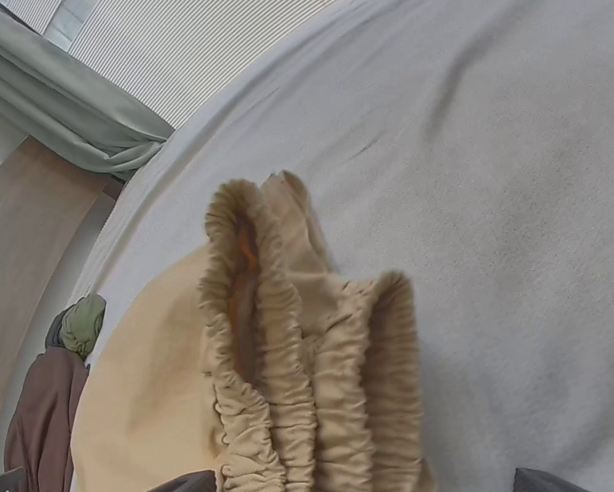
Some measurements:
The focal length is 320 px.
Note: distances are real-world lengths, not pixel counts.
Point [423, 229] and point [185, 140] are 831 mm apart.
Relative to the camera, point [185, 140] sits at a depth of 827 mm.
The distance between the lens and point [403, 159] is 165 mm.
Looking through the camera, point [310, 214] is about 187 mm away.
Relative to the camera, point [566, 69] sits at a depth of 125 mm.
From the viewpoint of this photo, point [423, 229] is 130 mm away.
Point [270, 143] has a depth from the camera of 323 mm.
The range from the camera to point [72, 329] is 455 mm.
